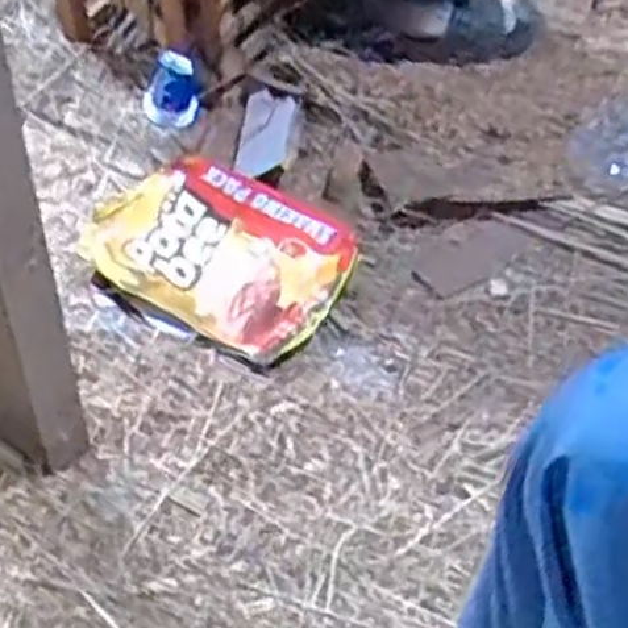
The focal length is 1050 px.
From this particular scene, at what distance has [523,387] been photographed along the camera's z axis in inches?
43.25

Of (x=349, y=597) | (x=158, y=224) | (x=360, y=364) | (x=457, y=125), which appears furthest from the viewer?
(x=457, y=125)

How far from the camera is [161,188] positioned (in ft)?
4.075

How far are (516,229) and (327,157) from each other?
0.243 m

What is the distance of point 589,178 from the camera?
1320mm

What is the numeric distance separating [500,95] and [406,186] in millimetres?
230

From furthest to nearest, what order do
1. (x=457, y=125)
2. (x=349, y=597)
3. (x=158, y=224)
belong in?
(x=457, y=125) > (x=158, y=224) > (x=349, y=597)

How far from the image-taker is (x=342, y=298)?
3.729 feet

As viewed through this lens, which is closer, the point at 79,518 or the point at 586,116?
the point at 79,518

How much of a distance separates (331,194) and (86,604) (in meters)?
0.627

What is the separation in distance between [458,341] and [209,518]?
357 mm

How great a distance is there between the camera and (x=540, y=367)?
1123 mm

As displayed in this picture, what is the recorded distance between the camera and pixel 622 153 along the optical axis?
1.341 metres

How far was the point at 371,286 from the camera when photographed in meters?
1.164

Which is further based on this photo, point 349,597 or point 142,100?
point 142,100

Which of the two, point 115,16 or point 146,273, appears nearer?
point 146,273

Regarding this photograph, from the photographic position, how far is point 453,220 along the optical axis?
1.263 meters

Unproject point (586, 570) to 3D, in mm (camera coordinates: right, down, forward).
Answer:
(98, 93, 386)

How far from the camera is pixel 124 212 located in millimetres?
1211

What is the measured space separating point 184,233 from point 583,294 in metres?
0.450

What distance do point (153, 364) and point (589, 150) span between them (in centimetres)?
63.4

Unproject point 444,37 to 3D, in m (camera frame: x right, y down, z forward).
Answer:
(0.176, -0.378, 1.495)

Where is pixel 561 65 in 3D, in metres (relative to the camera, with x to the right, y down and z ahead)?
(0.328, -0.332, 1.477)
